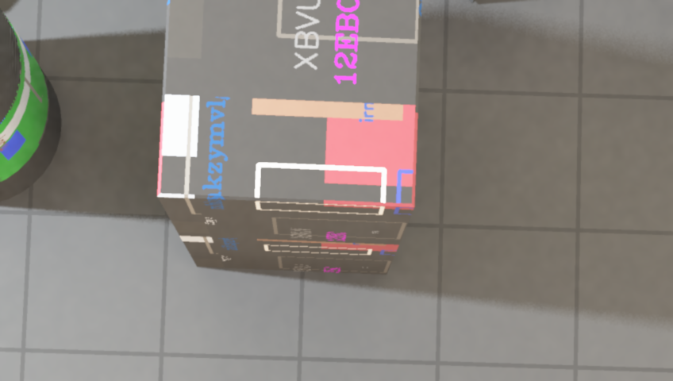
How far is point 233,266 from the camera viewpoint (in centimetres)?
78.8

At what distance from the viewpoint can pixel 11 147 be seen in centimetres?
72.4

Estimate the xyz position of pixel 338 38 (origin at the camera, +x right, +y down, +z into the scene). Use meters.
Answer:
(0.001, -0.041, 0.593)

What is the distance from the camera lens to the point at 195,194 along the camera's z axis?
0.59 metres

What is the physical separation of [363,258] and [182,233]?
8.1cm

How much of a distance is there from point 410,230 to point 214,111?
22.2 centimetres

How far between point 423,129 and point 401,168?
217 millimetres

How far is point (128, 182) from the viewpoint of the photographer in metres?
0.80

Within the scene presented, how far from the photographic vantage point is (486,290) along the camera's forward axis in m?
0.80

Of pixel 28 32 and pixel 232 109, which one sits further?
pixel 28 32

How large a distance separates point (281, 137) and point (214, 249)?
146 millimetres

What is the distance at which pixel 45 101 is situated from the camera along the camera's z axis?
754 millimetres

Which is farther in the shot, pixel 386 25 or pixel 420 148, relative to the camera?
pixel 420 148

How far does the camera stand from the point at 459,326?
0.80m

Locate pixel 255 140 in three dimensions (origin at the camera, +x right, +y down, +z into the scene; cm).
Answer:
(-2.2, -1.3, 58.9)

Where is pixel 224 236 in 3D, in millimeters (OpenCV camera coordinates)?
(-35, 15, 687)

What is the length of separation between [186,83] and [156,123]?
0.704 ft

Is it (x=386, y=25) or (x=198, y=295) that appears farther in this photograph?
(x=198, y=295)

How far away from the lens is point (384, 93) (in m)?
0.59

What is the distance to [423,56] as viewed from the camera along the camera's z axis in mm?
809

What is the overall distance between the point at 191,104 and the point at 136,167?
21.5cm
